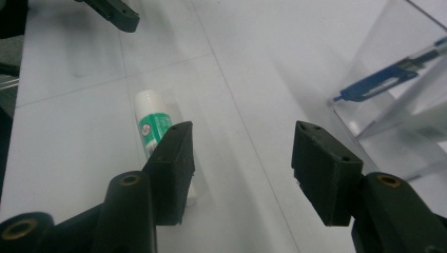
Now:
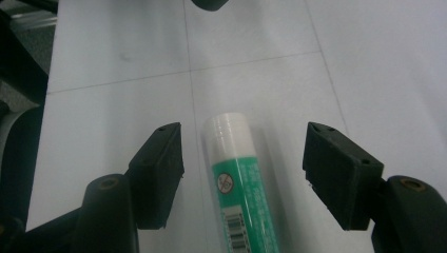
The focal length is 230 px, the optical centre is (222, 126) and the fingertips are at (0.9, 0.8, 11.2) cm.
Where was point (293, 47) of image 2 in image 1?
[195, 53]
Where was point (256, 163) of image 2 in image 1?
[167, 117]
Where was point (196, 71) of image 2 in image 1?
[130, 77]
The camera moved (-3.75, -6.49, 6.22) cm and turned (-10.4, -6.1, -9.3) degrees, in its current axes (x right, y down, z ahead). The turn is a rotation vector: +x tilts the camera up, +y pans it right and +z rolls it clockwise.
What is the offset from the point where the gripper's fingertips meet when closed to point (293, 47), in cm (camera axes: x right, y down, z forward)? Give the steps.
Same point in image 1: (195, 53)
Lens distortion: small
Without the rotation = (195, 53) rotated by (10.4, 6.1, 9.3) degrees = (235, 3)
Disparity in x = 235 - 293 = -58 px
Pixels from centre = 235 - 222 = 13 px
Depth = (focal length * move right - pixels from centre * move ahead) / disparity = (230 * (-3.75) - 13 * 6.22) / (-58) = (-862.5 - 80.86) / (-58) = -943.36 / (-58) = 16.3 cm
Right of the camera = (x - centre x) * depth / focal length = (293 - 222) * 16.3 / 230 = 5.0 cm
Down from the camera = (y - centre y) * depth / focal length = (47 - 126) * 16.3 / 230 = -5.6 cm
From the fingertips = (right, down, depth) - fingertips = (5.0, -5.6, 16.3) - (0.9, 0.8, 11.2) = (4.1, -6.4, 5.1) cm
Between the fingers? no
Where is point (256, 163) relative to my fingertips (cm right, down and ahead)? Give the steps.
Same point in image 1: (167, 117)
Lens distortion: small
Without the rotation = (167, 117) rotated by (10.4, 6.1, 9.3) degrees = (197, 68)
Disparity in y = 68 - 163 = -95 px
Pixels from centre = 68 - 126 = -58 px
Depth = (focal length * move down - pixels from centre * move ahead) / disparity = (230 * (-6.49) - (-58) * 6.22) / (-95) = (-1492.7 - (-360.76)) / (-95) = -1131.94 / (-95) = 11.9 cm
Right of the camera = (x - centre x) * depth / focal length = (256 - 222) * 11.9 / 230 = 1.8 cm
Down from the camera = (y - centre y) * depth / focal length = (163 - 126) * 11.9 / 230 = 1.9 cm
From the fingertips = (right, down, depth) - fingertips = (1.8, 1.9, 11.9) - (0.9, 0.8, 11.2) = (0.9, 1.1, 0.7) cm
Between the fingers? maybe
